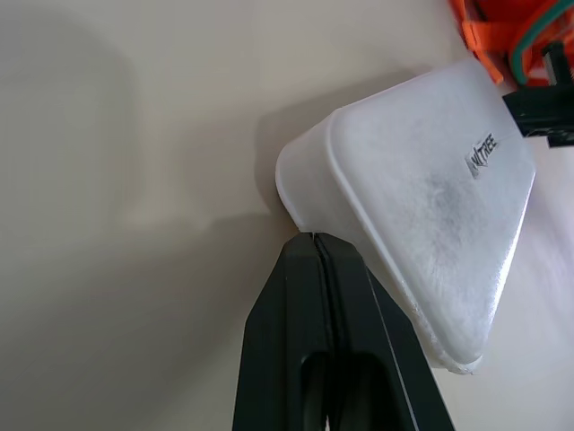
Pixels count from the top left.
- Estimate the real-world distance between point [239, 180] and point [199, 213].
- 0.7 inches.
- Could you tell me how far apart the box @ [426, 206] and point [399, 157] really are?
- 0.7 inches.
- What is the Euclidean distance between point [204, 176] and point [178, 198]?
- 0.4 inches.
